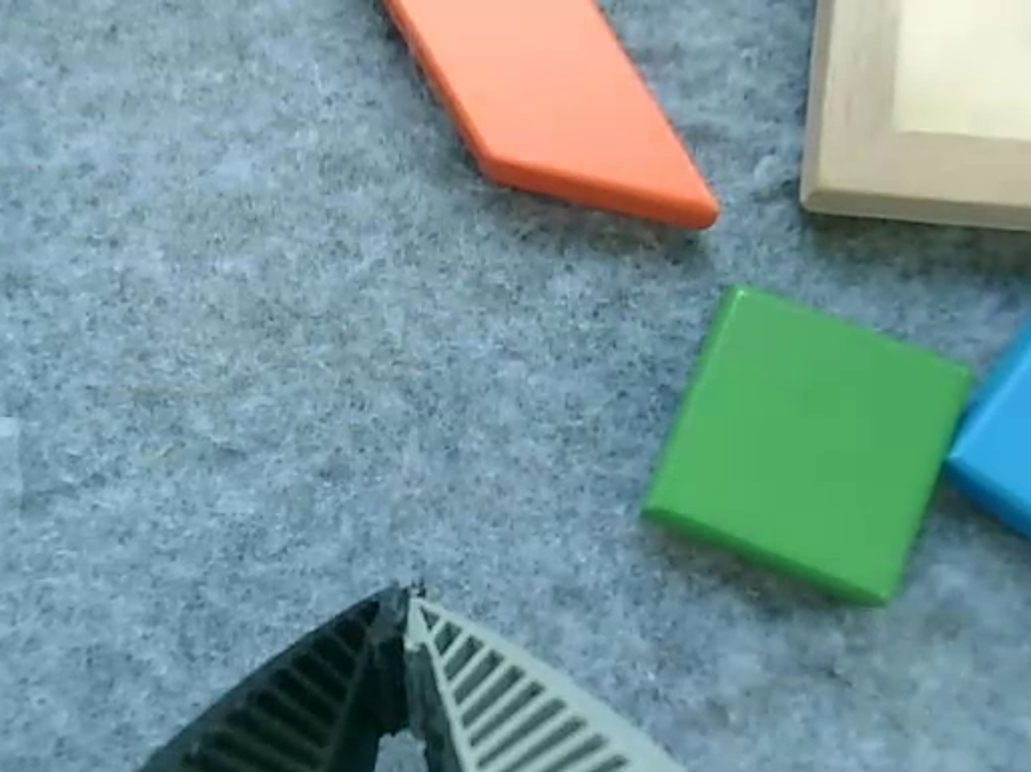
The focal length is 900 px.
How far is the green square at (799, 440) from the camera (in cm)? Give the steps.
True size ≈ 3.4 cm
Edge pixels: (689, 397), (930, 491)
Size in pixels = √((930 - 689)² + (491 - 397)²) = 259 px
Distance = focal length · true size / size in pixels = 900 · 3.4 / 259 = 11.8 cm
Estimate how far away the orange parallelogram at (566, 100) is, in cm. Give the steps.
True size ≈ 2.6 cm
Edge pixels: (476, 156), (630, 62)
Size in pixels = √((630 - 476)² + (156 - 62)²) = 180 px
Distance = focal length · true size / size in pixels = 900 · 2.6 / 180 = 13.0 cm
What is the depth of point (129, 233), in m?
0.14
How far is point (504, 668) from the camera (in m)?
0.11
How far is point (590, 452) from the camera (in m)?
0.14
